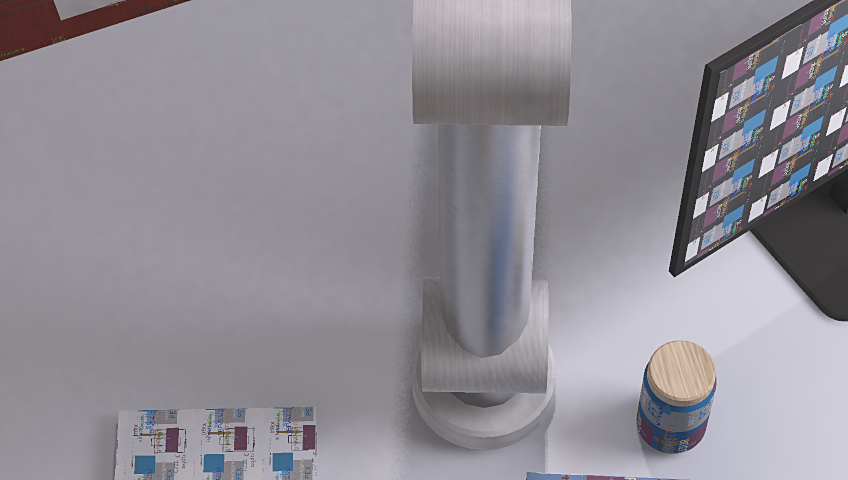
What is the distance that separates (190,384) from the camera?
6.317ft

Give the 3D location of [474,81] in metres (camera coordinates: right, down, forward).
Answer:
(0.034, -0.108, 1.429)

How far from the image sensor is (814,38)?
161.5 cm

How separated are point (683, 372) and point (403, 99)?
1.471 ft

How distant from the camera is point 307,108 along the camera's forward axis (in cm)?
207.6

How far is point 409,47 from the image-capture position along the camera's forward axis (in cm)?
211.1

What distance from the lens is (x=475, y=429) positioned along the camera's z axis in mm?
1860

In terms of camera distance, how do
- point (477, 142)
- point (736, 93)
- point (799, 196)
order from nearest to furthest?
point (477, 142) → point (736, 93) → point (799, 196)

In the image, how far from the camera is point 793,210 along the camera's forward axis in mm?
1997

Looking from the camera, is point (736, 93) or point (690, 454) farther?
point (690, 454)

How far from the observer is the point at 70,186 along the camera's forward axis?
80.09 inches

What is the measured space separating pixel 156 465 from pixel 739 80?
0.640 metres

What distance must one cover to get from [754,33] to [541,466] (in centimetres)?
52.5

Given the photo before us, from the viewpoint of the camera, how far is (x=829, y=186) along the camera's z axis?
6.595 ft

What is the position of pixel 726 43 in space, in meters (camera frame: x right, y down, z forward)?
(0.304, -0.198, 2.108)

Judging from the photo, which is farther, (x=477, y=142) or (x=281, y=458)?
(x=281, y=458)

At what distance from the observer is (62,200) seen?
202.7 centimetres

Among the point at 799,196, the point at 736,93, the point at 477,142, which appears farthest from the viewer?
the point at 799,196

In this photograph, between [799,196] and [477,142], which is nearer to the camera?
[477,142]

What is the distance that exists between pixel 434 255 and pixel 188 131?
11.05 inches

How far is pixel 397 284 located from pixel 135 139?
307 millimetres

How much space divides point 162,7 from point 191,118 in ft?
2.794

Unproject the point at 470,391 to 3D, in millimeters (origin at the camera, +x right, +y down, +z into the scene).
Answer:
(40, 132, 1826)
